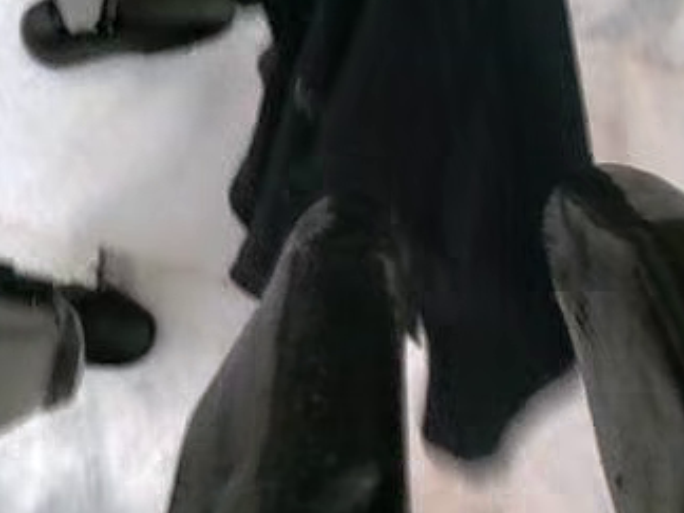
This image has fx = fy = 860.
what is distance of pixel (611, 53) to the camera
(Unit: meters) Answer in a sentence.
In this image, the depth of pixel (611, 53) is roughly 0.817 metres.
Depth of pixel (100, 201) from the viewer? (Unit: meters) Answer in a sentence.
The camera sees pixel (100, 201) at a depth of 0.786 metres.
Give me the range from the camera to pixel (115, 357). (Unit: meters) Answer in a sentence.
The depth at pixel (115, 357) is 0.760 metres.
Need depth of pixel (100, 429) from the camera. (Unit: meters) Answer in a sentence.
The distance between the lens and pixel (100, 429) is 0.782 metres.
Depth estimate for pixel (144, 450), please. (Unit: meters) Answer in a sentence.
The distance between the lens and pixel (144, 450) is 0.784 metres.
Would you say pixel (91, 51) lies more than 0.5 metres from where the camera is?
yes
